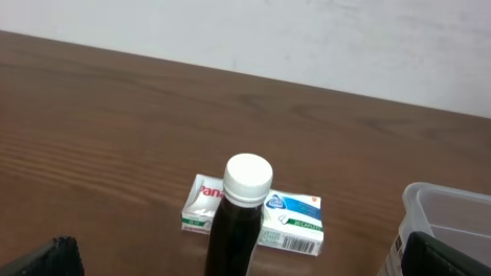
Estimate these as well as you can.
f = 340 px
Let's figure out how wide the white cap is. 2.9 centimetres
